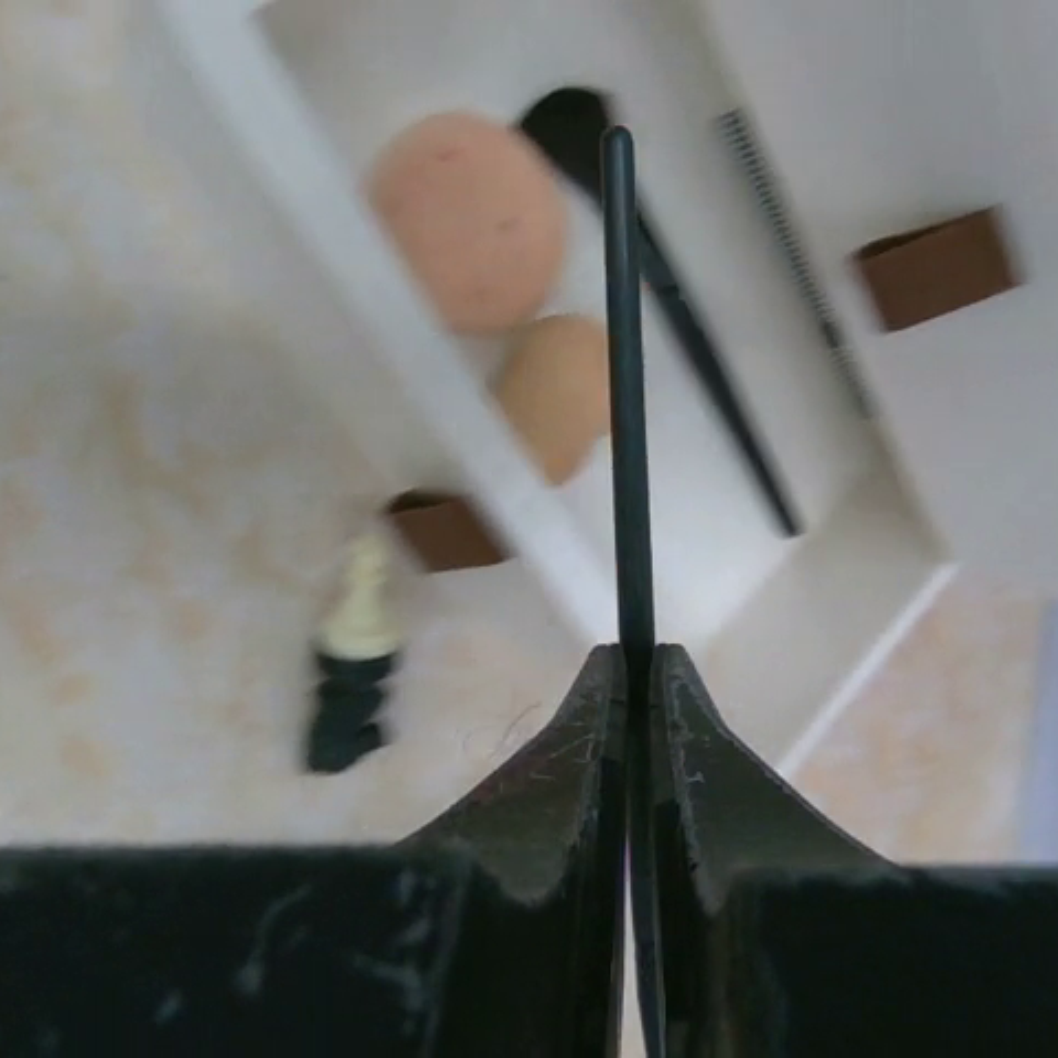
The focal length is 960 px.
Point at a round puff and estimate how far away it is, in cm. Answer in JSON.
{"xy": [463, 188], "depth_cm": 25.5}
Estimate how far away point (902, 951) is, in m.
0.032
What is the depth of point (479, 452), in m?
0.214
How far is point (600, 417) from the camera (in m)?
0.266
